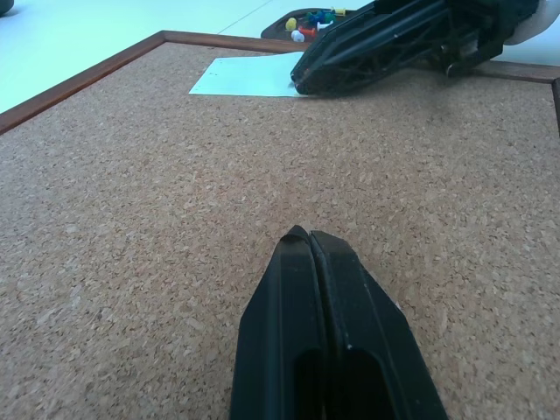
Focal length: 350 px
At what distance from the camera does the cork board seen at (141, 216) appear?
128 mm
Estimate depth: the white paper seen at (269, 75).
207 mm
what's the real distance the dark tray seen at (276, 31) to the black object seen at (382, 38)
135 mm
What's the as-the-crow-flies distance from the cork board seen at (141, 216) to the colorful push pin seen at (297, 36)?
189 mm
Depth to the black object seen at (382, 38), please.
158 mm
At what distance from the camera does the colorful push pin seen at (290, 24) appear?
270 mm
